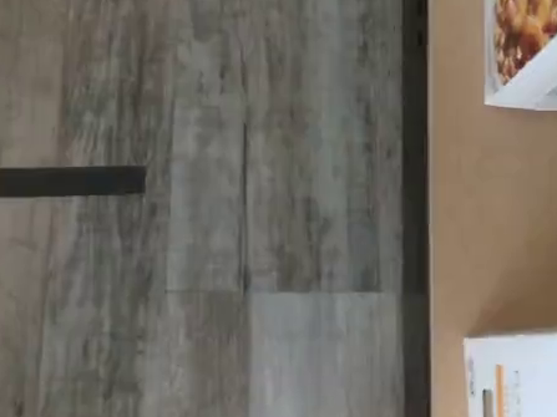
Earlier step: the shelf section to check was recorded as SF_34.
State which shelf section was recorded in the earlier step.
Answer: The recorded shelf section was SF_34.
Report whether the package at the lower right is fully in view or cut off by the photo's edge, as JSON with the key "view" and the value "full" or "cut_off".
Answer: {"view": "cut_off"}
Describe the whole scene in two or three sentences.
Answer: Most of the view is a wood-look plank floor, with a short dark strip reaching in from the left edge. A tan surface runs along the right side, and two mostly white packages are partly in view on it. The upper package shows a picture of food.
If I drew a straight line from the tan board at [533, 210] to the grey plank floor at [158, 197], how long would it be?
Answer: I get 23.1 cm.
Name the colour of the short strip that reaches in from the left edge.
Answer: Black or very dark grey
